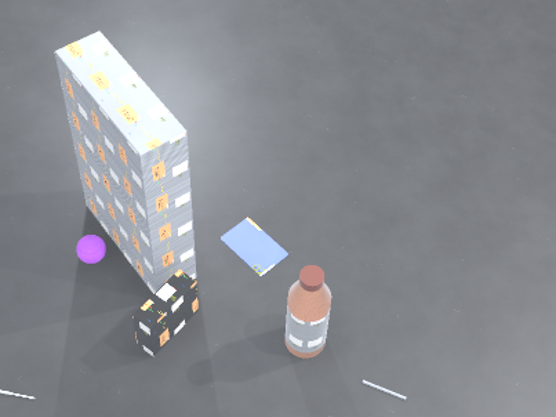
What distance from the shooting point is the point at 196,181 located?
4.876 feet

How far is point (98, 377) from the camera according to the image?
130.0cm

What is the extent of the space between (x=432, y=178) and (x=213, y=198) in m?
0.329

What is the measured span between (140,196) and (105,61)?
0.165 m

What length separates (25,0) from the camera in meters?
1.696

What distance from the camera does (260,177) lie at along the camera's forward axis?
58.83 inches

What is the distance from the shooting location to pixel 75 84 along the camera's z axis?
1.192 m

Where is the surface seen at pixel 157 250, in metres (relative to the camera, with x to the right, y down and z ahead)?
(-0.152, 0.053, 1.275)

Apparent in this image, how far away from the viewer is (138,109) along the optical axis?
1148 millimetres

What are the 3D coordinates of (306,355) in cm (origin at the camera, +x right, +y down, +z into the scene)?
(3.8, 19.2, 131.8)

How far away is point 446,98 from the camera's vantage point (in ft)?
5.238

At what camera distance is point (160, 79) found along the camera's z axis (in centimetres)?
160.2

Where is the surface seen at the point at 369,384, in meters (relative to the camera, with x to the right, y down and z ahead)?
(0.117, 0.227, 1.302)

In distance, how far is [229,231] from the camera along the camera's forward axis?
1.436 metres

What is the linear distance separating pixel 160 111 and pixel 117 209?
21.1 centimetres

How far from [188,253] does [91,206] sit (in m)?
0.188

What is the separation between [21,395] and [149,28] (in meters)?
0.669
